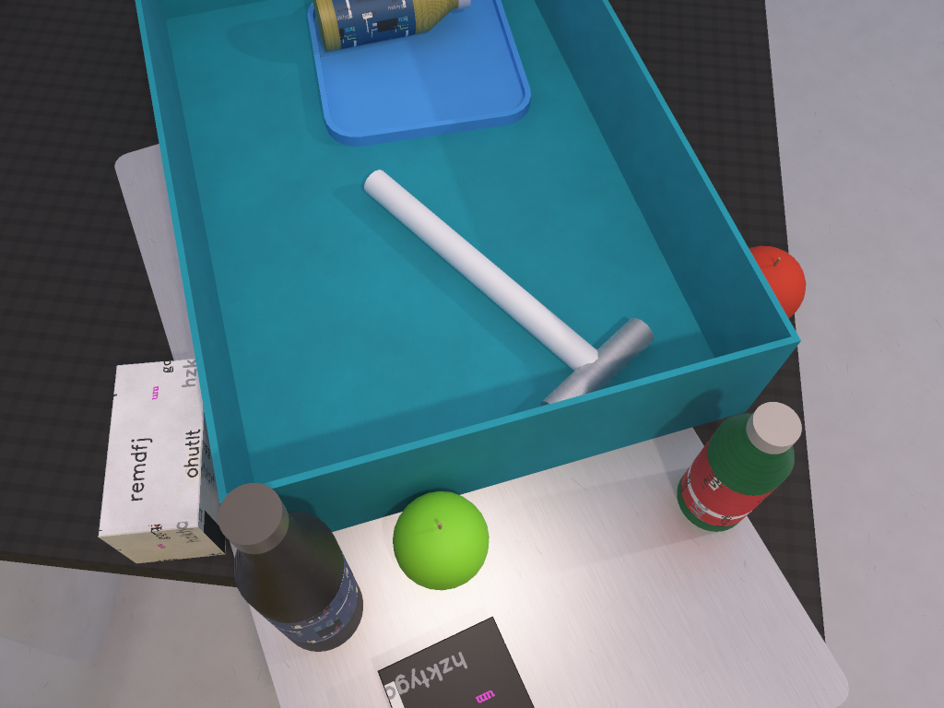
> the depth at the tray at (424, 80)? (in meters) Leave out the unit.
0.826
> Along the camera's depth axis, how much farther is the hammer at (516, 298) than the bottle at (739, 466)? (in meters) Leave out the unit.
0.156
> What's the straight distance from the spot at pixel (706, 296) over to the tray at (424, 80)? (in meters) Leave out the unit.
0.370
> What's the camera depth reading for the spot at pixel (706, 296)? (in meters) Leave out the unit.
0.669
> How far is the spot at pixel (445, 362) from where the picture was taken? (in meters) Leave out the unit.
0.677
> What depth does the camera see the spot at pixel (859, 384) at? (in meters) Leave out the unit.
1.525
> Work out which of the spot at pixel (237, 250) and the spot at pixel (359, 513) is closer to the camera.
spot at pixel (359, 513)
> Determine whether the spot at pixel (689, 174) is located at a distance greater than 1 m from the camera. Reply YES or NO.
NO.
